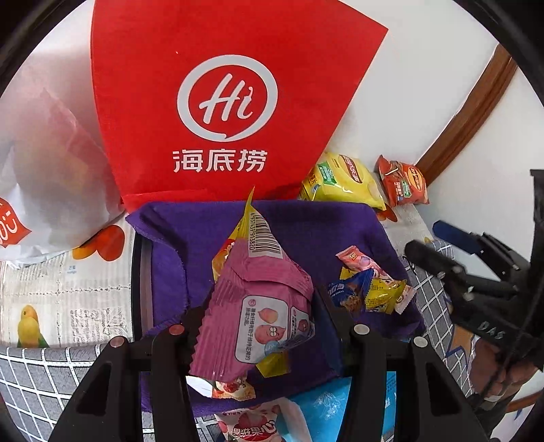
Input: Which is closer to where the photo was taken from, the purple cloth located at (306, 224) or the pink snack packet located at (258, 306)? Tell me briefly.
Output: I'd say the pink snack packet.
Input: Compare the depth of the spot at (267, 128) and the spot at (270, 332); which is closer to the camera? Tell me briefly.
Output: The spot at (270, 332) is nearer the lens.
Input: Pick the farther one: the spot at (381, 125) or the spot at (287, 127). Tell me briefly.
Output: The spot at (381, 125), it's more distant.
